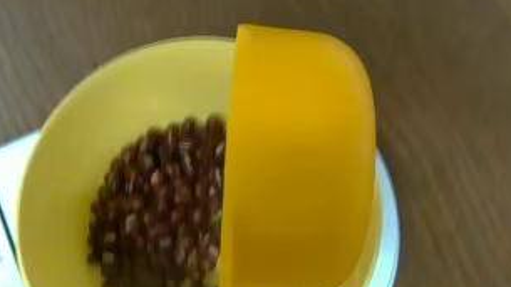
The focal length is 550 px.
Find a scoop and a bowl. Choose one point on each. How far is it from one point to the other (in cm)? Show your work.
Scoop: at (299, 170), depth: about 10.6 cm
Bowl: at (161, 84), depth: about 20.5 cm
Difference in the image plane: about 4.9 cm
Depth difference = 20.5 - 10.6 = 9.9 cm
Straight-line distance = sqrt(difference in the image plane^2 + depth difference^2) = sqrt(4.9^2 + 9.9^2) = 11.0 cm
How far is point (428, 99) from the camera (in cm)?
28.0
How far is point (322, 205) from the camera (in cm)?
10.7
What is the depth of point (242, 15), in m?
0.296
